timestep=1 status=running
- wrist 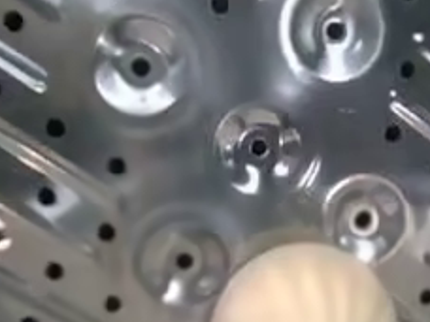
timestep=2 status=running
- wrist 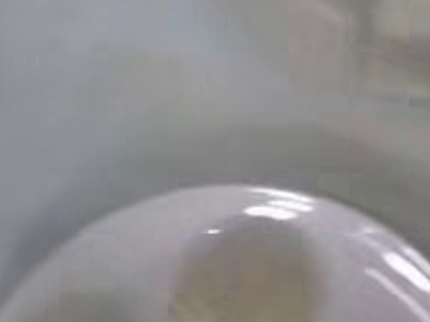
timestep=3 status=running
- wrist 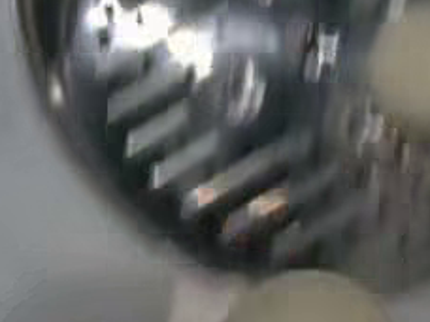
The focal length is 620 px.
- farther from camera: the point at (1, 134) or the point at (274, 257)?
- The point at (1, 134).
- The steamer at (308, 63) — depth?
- 37.5 cm.
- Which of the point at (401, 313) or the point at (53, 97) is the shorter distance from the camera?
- The point at (53, 97).
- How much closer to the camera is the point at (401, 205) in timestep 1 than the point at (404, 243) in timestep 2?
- 9.5 cm.
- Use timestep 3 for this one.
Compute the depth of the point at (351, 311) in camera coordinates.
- 22.8 cm.
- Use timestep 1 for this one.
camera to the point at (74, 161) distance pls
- 23.3 cm.
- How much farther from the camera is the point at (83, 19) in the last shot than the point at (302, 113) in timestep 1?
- 12.8 cm.
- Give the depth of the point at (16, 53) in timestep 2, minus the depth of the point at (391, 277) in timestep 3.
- 8.8 cm.
